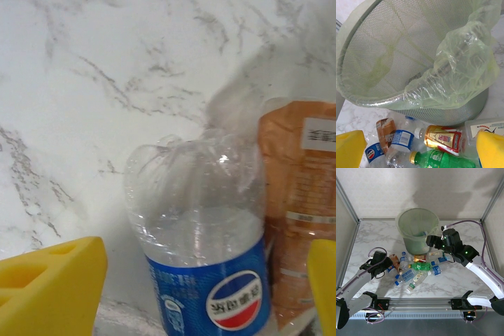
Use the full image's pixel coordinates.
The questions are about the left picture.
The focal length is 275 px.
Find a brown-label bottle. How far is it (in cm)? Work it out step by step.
Pixel: (310, 210)
Endpoints: (293, 319), (317, 101)
Span in pixels = √((317 − 293)² + (319 − 101)²) = 219 px
Actual span ≈ 11.0 cm
Distance from the camera = focal length × actual span ÷ span in pixels = 275 × 11.0 ÷ 219 = 13.8 cm
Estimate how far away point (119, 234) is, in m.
0.151
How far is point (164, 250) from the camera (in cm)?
10.7
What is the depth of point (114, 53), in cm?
14.5
